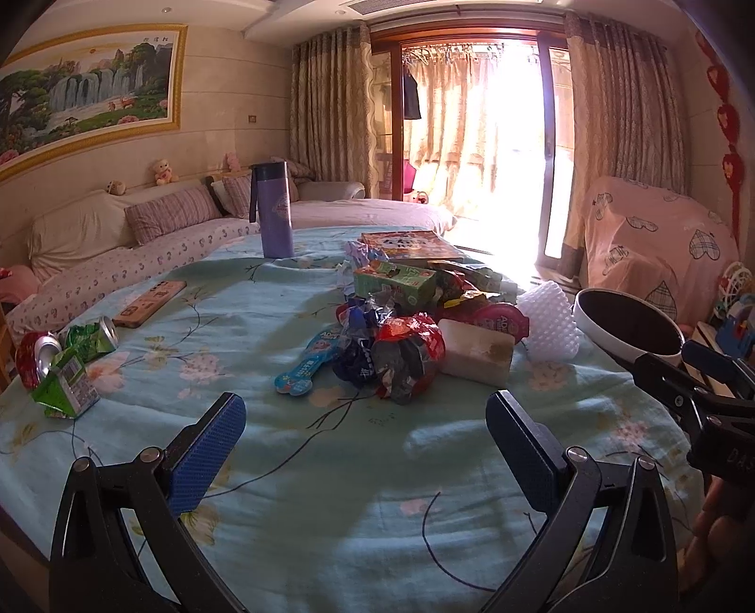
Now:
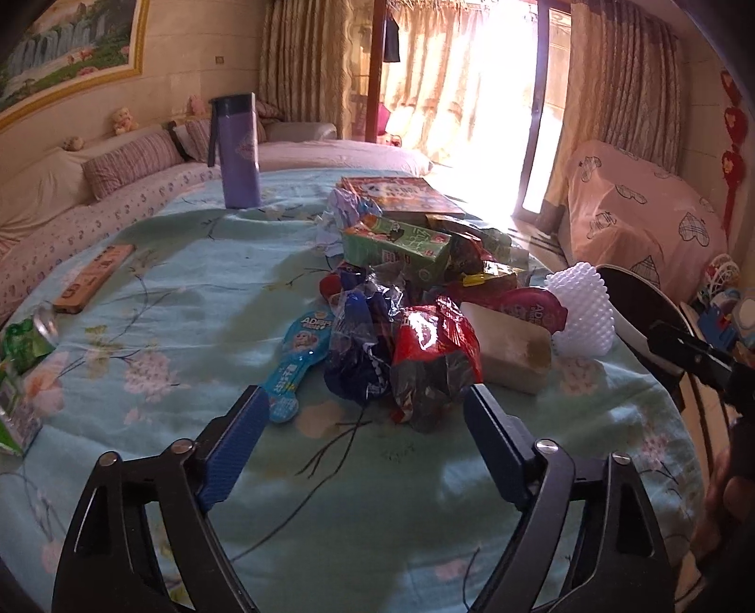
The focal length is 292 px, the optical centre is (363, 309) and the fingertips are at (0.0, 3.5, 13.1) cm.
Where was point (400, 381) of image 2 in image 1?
[381, 364]
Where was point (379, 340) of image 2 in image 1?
[370, 339]
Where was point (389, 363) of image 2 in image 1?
[375, 353]
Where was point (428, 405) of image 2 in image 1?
[408, 388]
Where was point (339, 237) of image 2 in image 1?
[353, 278]
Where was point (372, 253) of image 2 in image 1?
[374, 287]
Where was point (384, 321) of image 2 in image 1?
[375, 327]
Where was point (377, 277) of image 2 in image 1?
[375, 301]
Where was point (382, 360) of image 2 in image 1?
[371, 351]
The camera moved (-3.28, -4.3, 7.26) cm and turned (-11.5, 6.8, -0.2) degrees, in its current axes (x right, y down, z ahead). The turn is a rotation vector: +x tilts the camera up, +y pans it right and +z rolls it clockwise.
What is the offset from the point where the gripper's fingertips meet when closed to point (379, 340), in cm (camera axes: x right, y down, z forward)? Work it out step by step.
In image 1: (370, 339)
Lens distortion: small
Corrected for the turn = (370, 339) rotated by (11.5, -6.8, 0.2) degrees = (335, 280)
Parallax in y = 280 - 340 = -60 px
Pixels from centre = 280 - 309 = -29 px
Depth = (focal length · move down - pixels from centre · move ahead) / parallax = (292 · (-4.3) - (-29) · 7.26) / (-60) = (-1255.6 - (-210.54)) / (-60) = -1045.06 / (-60) = 17.4 cm
Right of the camera = (x - centre x) · depth / focal length = (379 - 363) · 17.4 / 292 = 1.0 cm
Down from the camera = (y - centre y) · depth / focal length = (340 - 309) · 17.4 / 292 = 1.8 cm
From the fingertips = (right, down, depth) - fingertips = (1.0, 1.8, 17.4) - (0.0, 3.5, 13.1) = (1.0, -1.7, 4.3) cm
Between the fingers? no
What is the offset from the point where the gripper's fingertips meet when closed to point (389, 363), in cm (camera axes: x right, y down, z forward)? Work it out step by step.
In image 1: (375, 353)
Lens distortion: small
Corrected for the turn = (375, 353) rotated by (11.5, -6.8, 0.2) degrees = (340, 294)
Parallax in y = 294 - 363 = -69 px
Pixels from centre = 294 - 309 = -15 px
Depth = (focal length · move down - pixels from centre · move ahead) / parallax = (292 · (-4.3) - (-15) · 7.26) / (-69) = (-1255.6 - (-108.9)) / (-69) = -1146.7 / (-69) = 16.6 cm
Right of the camera = (x - centre x) · depth / focal length = (389 - 363) · 16.6 / 292 = 1.5 cm
Down from the camera = (y - centre y) · depth / focal length = (363 - 309) · 16.6 / 292 = 3.1 cm
From the fingertips = (right, down, depth) - fingertips = (1.5, 3.1, 16.6) - (0.0, 3.5, 13.1) = (1.5, -0.4, 3.5) cm
Between the fingers? no
